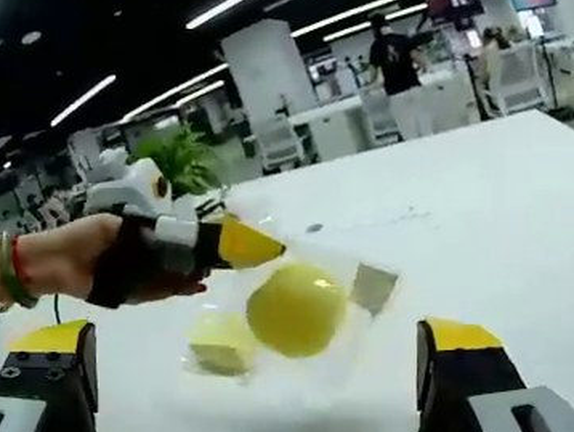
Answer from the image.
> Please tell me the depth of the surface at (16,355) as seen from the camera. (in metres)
~0.07 metres.
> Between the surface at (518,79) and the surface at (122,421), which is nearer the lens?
The surface at (122,421).
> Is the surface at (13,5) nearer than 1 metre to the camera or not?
No.
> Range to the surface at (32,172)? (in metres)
~4.48 metres.
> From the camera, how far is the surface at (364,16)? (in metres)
~4.76 metres.
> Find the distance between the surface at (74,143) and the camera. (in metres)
~4.65 metres.
